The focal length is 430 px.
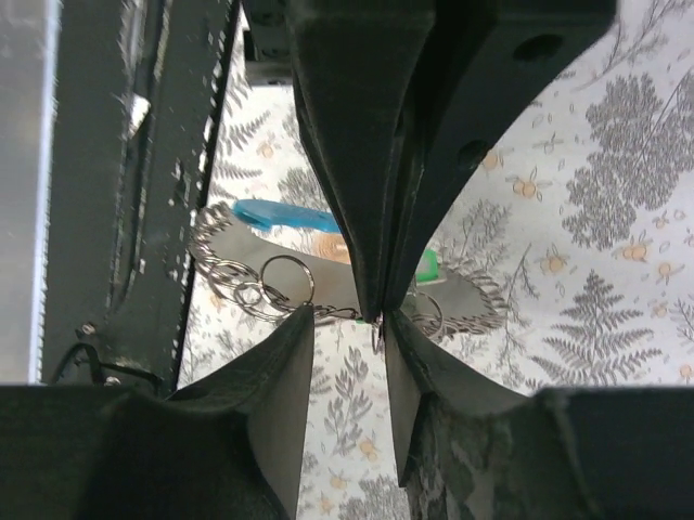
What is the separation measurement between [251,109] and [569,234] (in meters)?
0.252

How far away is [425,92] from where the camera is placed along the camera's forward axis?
91 millimetres

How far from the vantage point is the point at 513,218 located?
313 mm

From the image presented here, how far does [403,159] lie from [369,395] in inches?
11.22

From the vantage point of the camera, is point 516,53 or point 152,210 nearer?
point 516,53

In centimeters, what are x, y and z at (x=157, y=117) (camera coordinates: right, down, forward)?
(-14.4, -11.0, 31.4)

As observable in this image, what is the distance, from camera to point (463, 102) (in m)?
0.084

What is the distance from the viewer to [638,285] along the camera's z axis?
1.044 ft

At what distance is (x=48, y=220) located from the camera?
1.113ft

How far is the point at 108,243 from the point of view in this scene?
34.0 cm

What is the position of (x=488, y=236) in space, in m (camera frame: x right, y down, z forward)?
(0.103, -0.021, 0.318)

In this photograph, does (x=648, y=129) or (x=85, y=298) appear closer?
(x=648, y=129)

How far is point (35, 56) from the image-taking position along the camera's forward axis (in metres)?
0.308

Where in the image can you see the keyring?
(287, 282)

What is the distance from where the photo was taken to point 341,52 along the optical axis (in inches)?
2.68

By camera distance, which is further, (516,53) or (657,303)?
(657,303)

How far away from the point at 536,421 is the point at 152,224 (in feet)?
1.146

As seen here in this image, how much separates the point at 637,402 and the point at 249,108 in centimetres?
31.7
